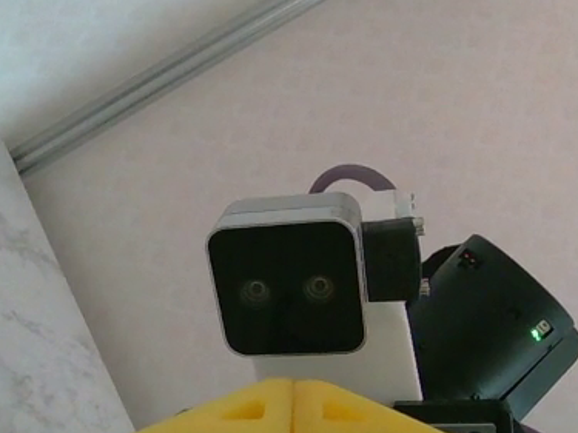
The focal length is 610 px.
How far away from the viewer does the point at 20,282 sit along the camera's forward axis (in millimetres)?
654

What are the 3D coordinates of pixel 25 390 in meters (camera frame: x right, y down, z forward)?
(-0.236, 0.156, 0.535)

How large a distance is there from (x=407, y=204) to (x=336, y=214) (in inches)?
1.38

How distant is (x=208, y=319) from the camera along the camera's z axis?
809mm

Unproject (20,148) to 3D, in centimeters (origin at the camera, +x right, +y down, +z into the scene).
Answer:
(-40.2, -10.1, 90.2)

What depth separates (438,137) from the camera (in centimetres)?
85.5

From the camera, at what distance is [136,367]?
79.9cm

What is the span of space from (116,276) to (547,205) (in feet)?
1.961

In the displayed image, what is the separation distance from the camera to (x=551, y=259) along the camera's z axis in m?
0.781

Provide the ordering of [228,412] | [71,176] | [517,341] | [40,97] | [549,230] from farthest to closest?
[71,176] → [40,97] → [549,230] → [517,341] → [228,412]

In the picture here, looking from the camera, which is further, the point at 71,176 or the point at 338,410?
the point at 71,176

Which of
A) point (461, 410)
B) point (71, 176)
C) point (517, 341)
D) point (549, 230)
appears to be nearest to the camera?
point (461, 410)

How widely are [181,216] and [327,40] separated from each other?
34.8cm

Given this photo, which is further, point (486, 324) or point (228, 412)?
point (486, 324)

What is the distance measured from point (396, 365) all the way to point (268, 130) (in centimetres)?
73.2

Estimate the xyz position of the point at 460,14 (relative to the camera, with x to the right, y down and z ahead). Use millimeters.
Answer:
(258, -304, 912)

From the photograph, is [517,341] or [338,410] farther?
[517,341]

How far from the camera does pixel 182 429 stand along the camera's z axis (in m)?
0.075

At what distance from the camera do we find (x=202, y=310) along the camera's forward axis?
81.4 centimetres

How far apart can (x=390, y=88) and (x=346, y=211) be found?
75.9 centimetres

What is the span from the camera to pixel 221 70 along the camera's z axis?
932 mm

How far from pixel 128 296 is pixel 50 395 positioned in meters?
0.268

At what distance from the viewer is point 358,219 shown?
16.9cm
